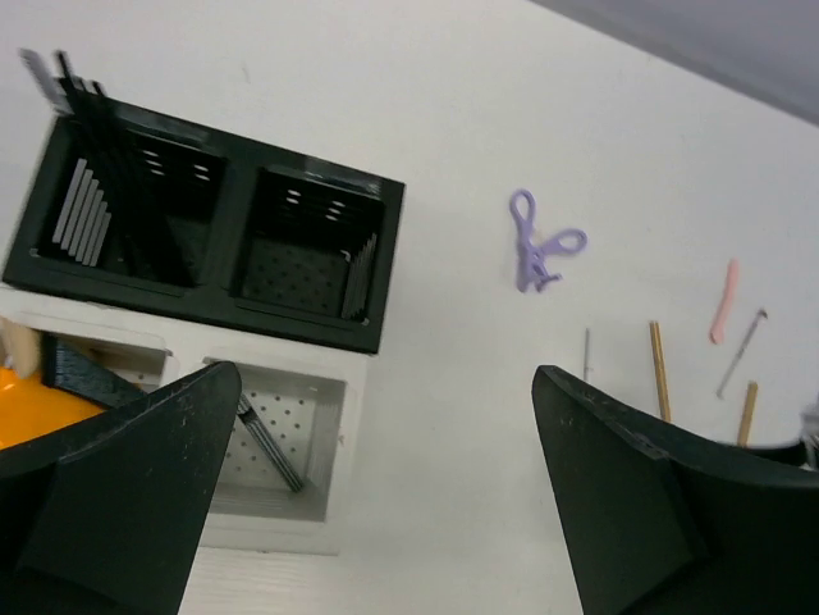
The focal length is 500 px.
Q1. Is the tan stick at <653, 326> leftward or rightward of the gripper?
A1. right

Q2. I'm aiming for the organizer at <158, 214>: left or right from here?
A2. left

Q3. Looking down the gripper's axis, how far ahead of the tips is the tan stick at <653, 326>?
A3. 22.8 centimeters

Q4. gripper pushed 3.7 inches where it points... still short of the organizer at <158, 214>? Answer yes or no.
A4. yes

